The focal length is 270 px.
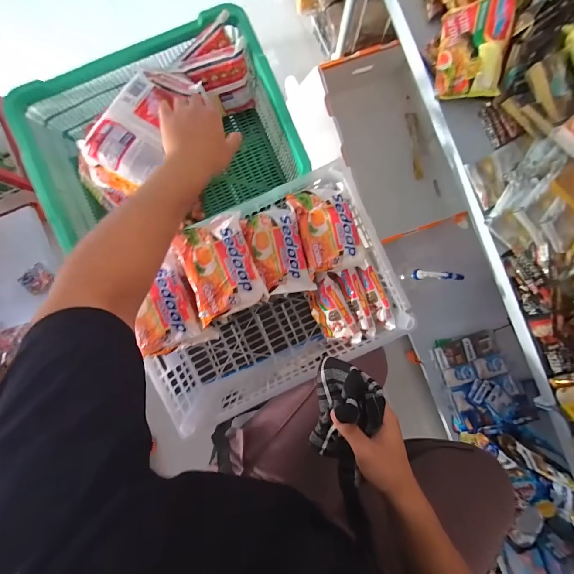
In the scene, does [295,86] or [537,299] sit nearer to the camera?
[537,299]

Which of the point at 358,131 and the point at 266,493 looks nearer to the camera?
the point at 266,493

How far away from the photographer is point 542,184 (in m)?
0.426

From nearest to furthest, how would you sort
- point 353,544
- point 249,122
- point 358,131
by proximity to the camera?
point 353,544 < point 249,122 < point 358,131

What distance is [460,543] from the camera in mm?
415

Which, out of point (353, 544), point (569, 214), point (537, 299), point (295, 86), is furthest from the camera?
point (295, 86)

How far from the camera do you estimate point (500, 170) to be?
1.549 feet

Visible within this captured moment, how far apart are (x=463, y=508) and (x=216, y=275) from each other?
0.534 m

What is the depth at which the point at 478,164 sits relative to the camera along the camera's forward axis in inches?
18.14

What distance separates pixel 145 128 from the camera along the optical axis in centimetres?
43.5

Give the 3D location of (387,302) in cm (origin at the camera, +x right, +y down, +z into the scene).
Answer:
(18.4, 2.9, 48.8)

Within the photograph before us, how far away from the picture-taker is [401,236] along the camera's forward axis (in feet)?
2.378

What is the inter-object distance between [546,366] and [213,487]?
1.901 ft

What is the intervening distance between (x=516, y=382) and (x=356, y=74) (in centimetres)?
104.0

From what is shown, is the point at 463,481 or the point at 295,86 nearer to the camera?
the point at 463,481

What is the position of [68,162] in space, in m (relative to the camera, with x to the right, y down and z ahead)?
(-0.447, -0.254, 0.561)

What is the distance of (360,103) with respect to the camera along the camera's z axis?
2.757ft

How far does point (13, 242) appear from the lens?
1013mm

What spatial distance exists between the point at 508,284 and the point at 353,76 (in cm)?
71.5

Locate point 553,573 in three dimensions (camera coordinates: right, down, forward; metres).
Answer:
(0.766, 0.823, 0.755)

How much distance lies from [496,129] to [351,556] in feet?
2.245

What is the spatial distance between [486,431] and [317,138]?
1.035 meters

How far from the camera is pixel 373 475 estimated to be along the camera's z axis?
0.290 m
